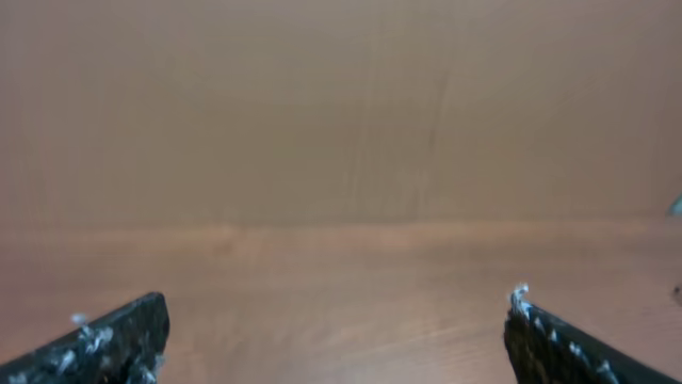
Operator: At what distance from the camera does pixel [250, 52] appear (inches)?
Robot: 20.7
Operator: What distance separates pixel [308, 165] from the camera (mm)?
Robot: 640
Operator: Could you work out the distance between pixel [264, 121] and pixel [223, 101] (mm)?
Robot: 72
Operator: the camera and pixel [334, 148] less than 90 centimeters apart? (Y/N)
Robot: Y
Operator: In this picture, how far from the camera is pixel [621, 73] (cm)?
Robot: 63.5
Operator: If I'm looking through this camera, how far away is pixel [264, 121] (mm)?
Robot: 585
